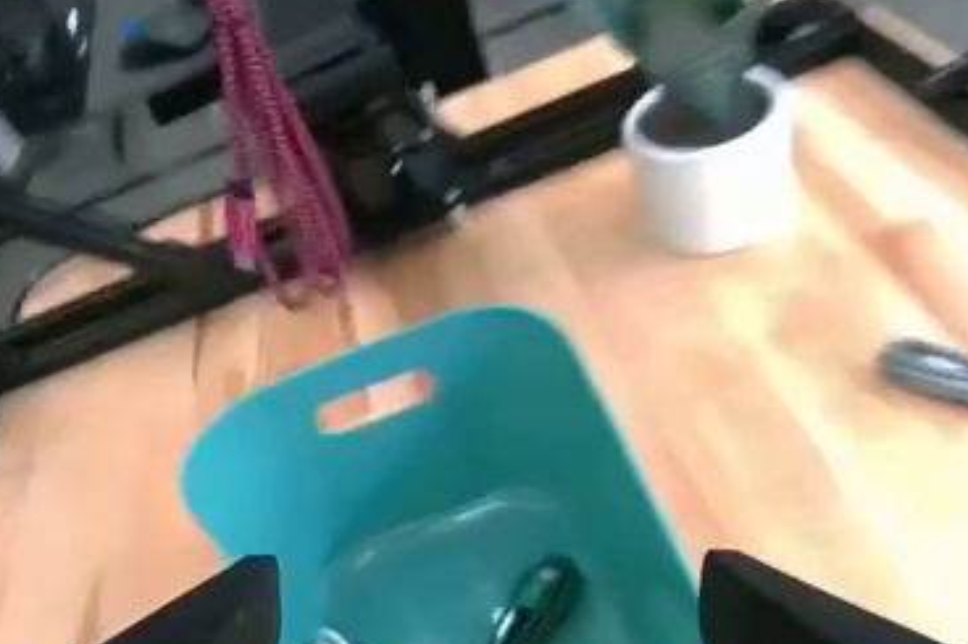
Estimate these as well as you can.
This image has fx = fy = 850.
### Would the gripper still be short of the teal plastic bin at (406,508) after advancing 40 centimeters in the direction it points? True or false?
False.

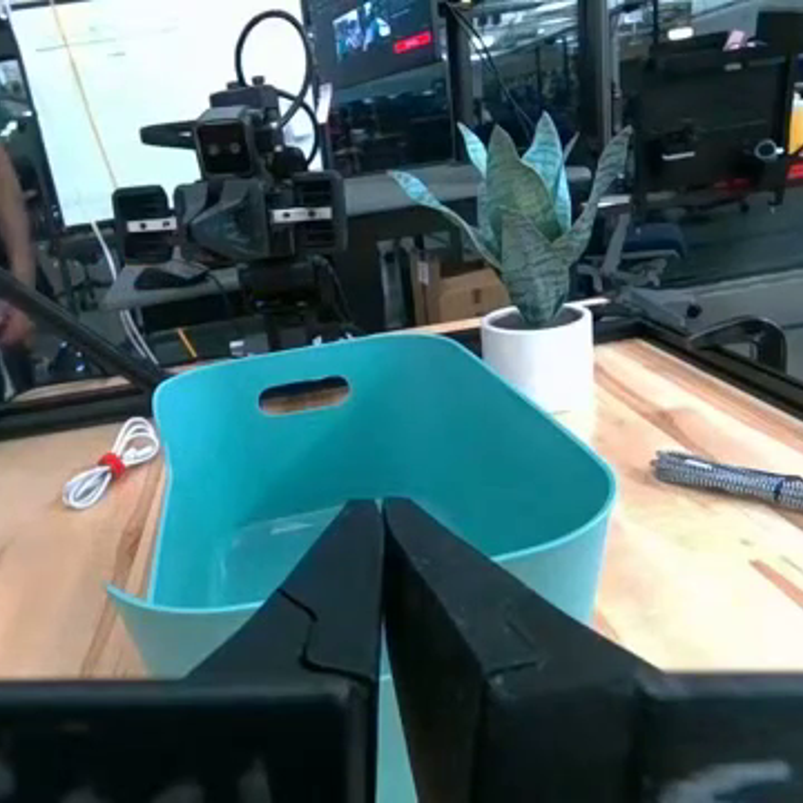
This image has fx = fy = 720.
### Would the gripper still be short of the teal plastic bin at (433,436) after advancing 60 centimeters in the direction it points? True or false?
False.

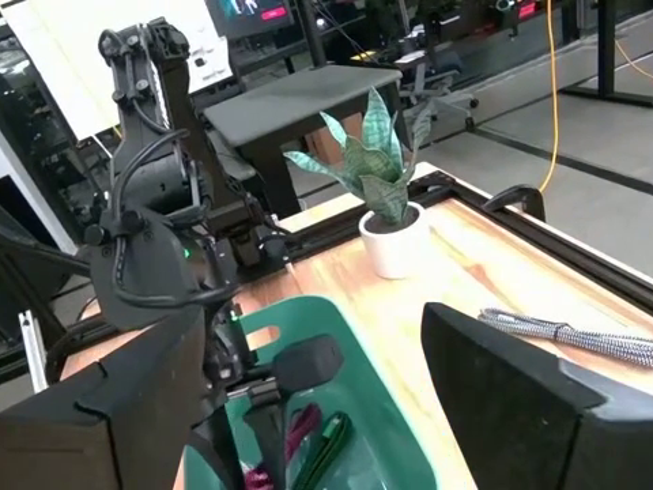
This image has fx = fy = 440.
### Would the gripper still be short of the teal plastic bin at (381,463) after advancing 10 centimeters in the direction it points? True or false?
True.

